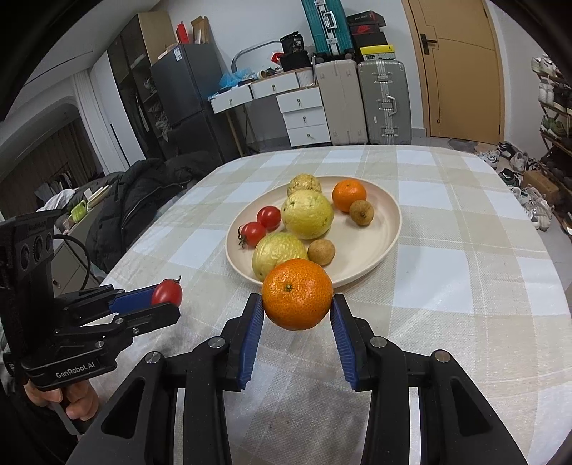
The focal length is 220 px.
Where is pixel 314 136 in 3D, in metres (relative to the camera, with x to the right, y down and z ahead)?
(0.189, -1.124, 2.022)

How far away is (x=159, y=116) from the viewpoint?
2.159 m

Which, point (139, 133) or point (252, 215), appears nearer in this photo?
point (252, 215)

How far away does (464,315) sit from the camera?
5.57 inches

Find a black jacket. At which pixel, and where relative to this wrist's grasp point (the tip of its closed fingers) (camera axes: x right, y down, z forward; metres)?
[142,200], offset (-0.578, -0.213, 0.535)

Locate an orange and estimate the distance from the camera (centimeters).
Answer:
[297,293], 11.7 centimeters

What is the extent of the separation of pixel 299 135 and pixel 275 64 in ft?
3.093

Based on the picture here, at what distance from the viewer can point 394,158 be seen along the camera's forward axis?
40.2cm

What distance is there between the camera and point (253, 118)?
248.9cm

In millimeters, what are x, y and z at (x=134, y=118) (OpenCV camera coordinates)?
(-2388, -1892, 2142)

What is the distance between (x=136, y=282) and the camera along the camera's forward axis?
0.287m

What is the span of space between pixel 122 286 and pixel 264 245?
0.977 ft

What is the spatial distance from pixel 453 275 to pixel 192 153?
3.911 feet

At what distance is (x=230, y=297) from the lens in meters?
0.224

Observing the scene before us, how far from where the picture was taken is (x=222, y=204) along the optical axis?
0.402m

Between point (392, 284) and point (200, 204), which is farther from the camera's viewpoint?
point (200, 204)

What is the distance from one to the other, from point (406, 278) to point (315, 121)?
213.1cm

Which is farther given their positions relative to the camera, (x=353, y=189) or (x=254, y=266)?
(x=353, y=189)

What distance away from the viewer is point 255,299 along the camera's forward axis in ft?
0.392
